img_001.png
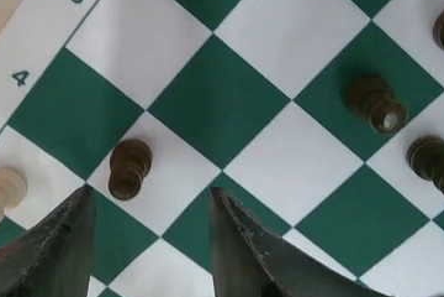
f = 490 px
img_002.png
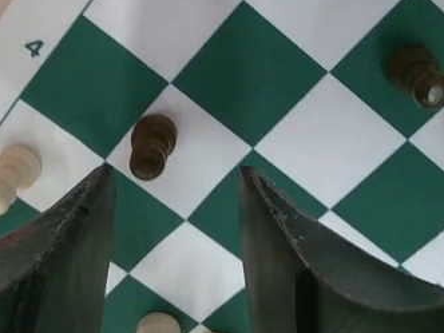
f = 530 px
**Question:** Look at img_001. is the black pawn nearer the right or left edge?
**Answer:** left

